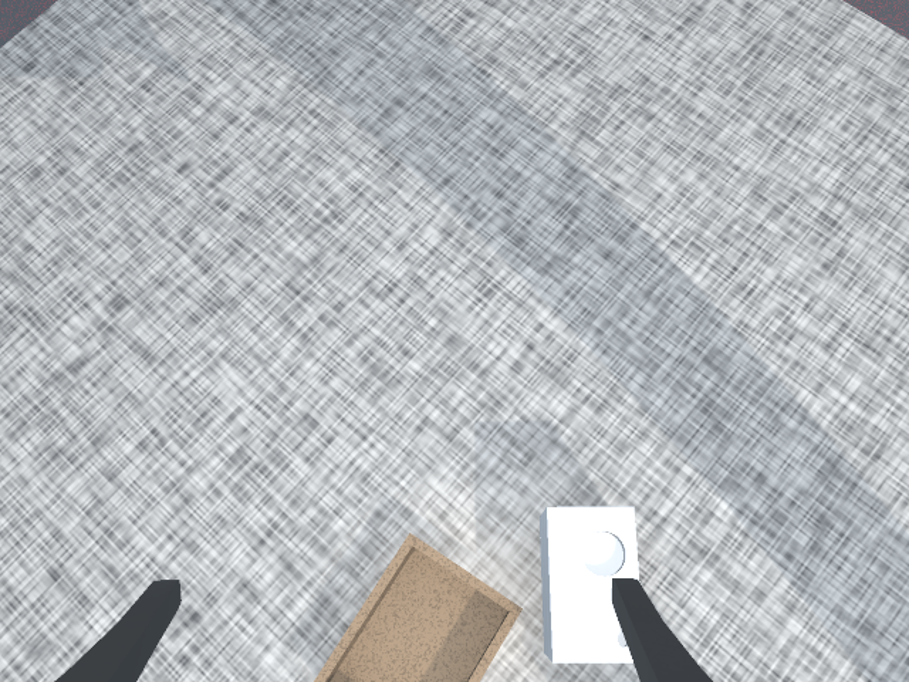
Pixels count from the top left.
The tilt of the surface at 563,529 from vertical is 90 degrees.
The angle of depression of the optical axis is 72 degrees.
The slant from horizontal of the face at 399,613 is 0 degrees.
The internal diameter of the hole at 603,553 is 0.8 inches.
